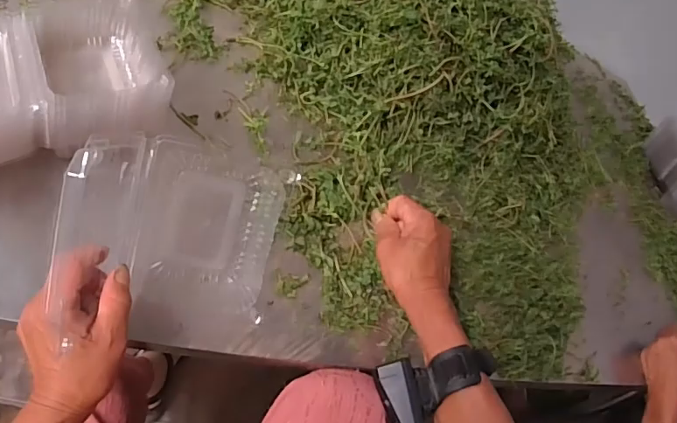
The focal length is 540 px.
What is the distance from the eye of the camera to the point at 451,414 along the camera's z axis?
0.409 meters

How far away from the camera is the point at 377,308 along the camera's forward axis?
1.656ft

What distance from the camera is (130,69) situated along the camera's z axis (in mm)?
464

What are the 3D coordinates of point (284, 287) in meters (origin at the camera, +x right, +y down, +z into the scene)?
(-0.048, 0.068, 0.477)

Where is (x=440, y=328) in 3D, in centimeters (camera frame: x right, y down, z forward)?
(8.9, 9.5, 44.3)

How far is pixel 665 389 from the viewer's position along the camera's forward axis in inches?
24.73

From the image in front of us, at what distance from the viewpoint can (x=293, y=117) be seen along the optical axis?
0.610 metres

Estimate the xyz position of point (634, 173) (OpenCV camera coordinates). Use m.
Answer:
(0.621, -0.090, 0.990)

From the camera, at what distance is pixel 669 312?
818 millimetres

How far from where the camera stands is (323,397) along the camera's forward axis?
0.432 metres

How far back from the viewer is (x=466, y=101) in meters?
0.648

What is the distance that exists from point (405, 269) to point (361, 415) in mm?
132

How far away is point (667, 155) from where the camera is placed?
1.001m
